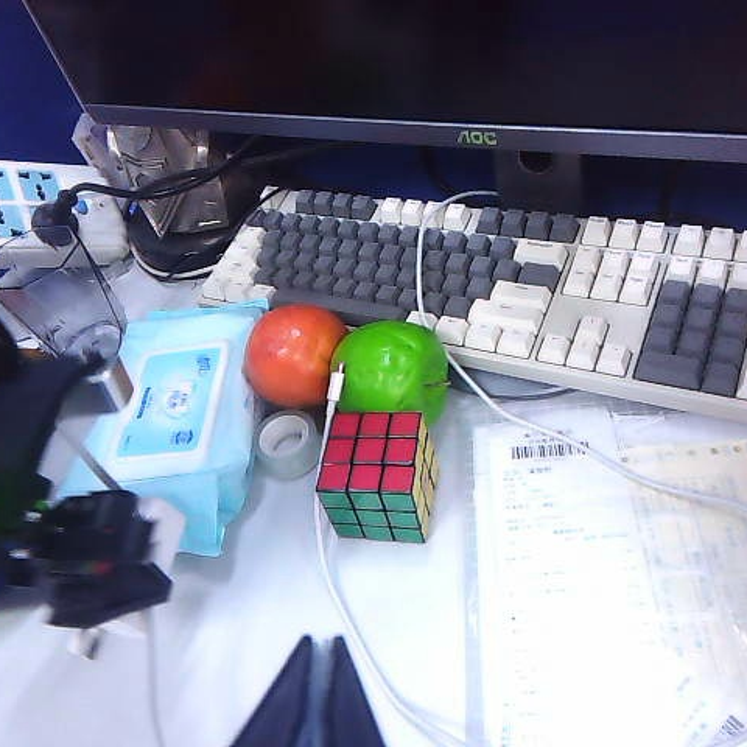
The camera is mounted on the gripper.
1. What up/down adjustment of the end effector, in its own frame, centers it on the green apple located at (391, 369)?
down: 5.9 inches
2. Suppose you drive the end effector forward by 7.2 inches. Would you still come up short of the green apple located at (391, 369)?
yes
